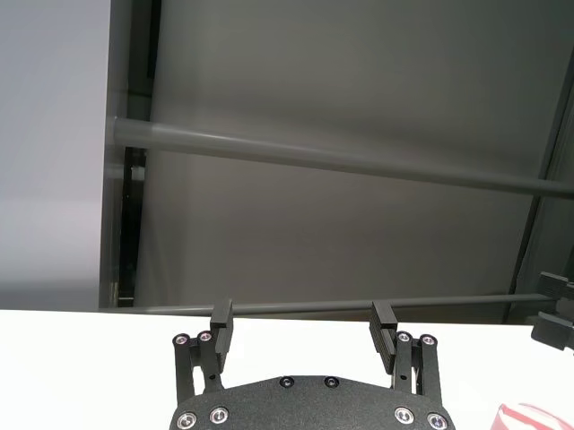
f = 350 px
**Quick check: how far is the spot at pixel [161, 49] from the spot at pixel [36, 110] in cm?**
44.4

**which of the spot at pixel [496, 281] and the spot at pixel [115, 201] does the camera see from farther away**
spot at pixel [496, 281]

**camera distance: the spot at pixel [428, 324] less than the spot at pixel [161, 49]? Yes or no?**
Yes

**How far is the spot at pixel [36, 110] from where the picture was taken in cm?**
41.6

